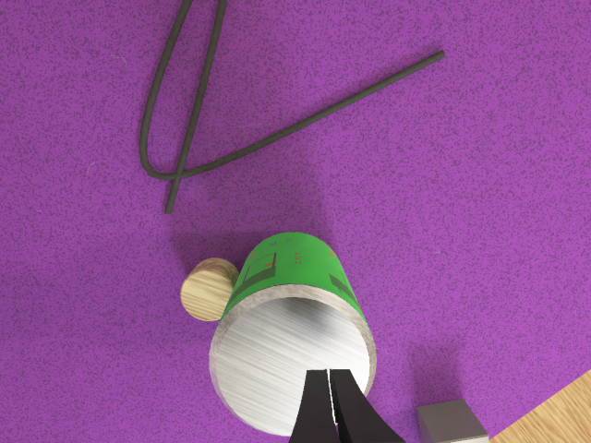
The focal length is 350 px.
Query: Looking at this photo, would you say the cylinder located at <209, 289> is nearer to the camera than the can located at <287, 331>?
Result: No
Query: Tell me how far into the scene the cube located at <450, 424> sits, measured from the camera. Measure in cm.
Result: Approximately 25.7 cm.
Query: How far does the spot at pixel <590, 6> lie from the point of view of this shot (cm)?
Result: I'd say 22.6 cm.
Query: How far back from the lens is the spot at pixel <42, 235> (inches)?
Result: Maybe 9.9 in.
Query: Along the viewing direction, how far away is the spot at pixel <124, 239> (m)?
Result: The depth is 0.252 m.
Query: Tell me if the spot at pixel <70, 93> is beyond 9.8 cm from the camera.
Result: Yes
